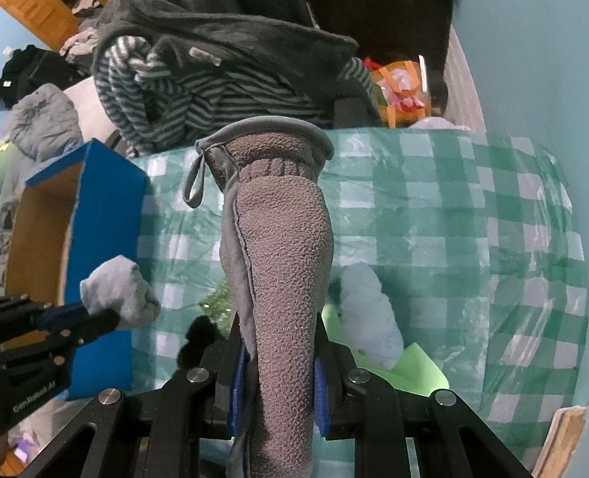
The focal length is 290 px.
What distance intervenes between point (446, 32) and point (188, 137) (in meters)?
0.914

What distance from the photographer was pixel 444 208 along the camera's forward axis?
26.6 cm

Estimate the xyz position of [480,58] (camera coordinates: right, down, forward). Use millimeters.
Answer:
(479, -457, 513)

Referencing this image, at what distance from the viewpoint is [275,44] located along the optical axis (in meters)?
0.361

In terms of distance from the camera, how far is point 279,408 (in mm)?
82

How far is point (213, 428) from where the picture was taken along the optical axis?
61 millimetres

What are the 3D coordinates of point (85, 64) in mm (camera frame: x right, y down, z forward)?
(-1451, -1270, 1376)

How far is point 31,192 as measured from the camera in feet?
1.122

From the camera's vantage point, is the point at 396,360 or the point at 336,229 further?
the point at 336,229

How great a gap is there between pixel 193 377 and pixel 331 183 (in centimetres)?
26.1

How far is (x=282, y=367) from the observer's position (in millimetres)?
88

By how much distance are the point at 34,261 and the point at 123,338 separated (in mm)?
248

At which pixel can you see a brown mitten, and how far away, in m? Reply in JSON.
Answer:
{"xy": [283, 274], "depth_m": 0.100}

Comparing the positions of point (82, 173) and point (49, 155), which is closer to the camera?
point (82, 173)

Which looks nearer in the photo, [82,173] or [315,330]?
[315,330]

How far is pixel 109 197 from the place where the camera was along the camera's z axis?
0.992 ft

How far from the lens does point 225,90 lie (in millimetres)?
501

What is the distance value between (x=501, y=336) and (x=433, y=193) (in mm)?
160
